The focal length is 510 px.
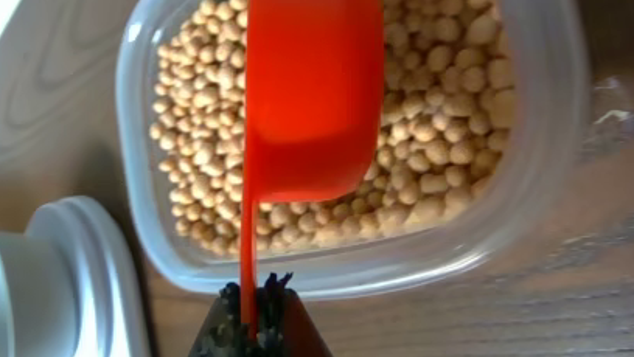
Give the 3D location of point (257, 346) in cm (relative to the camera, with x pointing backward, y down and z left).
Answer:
(-7.8, 2.6, 0.9)

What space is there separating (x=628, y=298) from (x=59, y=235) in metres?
0.318

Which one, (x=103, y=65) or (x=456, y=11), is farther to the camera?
(x=103, y=65)

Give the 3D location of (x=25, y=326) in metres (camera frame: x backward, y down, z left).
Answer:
(-0.285, 0.090, 0.175)

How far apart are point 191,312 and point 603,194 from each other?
0.222 metres

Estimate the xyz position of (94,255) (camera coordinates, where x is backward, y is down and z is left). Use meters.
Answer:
(-0.320, 0.051, 0.148)

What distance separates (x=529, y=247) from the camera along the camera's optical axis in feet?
0.571

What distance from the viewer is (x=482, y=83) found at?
13.0cm

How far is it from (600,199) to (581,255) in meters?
0.018

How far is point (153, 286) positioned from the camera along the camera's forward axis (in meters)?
0.327

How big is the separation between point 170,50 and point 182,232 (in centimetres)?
7.2

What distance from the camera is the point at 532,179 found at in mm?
105

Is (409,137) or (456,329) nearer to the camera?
(409,137)

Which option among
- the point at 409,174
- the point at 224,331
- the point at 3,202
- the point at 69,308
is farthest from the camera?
the point at 3,202

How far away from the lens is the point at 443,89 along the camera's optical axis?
13.7 cm

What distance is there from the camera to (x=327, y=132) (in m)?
0.105

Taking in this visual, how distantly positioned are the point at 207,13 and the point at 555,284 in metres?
0.147

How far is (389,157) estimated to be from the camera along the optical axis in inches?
6.18

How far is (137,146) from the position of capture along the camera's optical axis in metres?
0.196

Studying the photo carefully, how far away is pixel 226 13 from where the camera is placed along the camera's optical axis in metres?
0.176

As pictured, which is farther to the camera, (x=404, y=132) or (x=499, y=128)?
(x=404, y=132)

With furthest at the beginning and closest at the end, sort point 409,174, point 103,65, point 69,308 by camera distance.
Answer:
point 103,65
point 69,308
point 409,174

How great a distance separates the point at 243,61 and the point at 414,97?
0.203 ft
